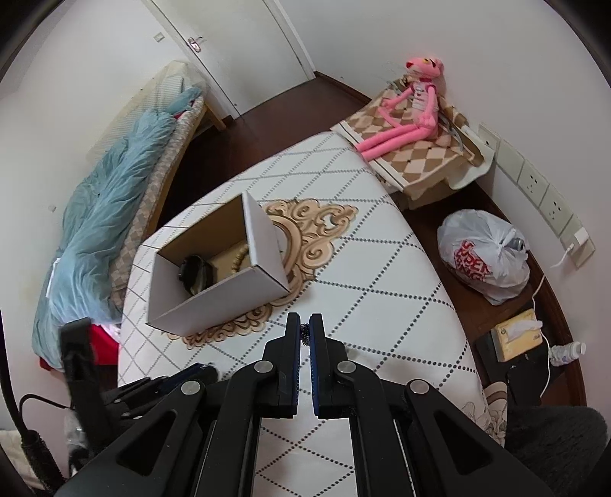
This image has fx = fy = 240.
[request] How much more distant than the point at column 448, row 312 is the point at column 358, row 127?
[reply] About 0.537 m.
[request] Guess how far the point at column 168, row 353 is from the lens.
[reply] About 0.298 m.
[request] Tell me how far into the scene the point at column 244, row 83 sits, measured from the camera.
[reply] About 1.745 m.
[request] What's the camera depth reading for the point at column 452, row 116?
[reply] About 0.497 m.
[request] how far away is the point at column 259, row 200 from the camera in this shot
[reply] About 0.373 m.
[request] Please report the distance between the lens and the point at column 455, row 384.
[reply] About 0.150 m.
